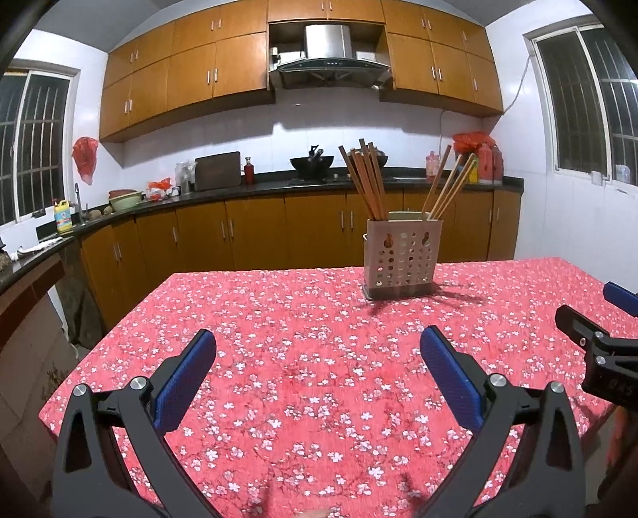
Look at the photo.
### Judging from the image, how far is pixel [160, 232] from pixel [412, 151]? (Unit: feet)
Approximately 7.0ft.

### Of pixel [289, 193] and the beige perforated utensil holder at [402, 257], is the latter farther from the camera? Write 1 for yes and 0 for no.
0

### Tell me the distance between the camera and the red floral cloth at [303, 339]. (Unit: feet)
Approximately 1.1ft.

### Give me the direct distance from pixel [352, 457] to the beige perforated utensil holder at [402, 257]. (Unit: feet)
Approximately 1.0ft.

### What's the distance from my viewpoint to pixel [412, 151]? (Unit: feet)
Approximately 6.3ft.

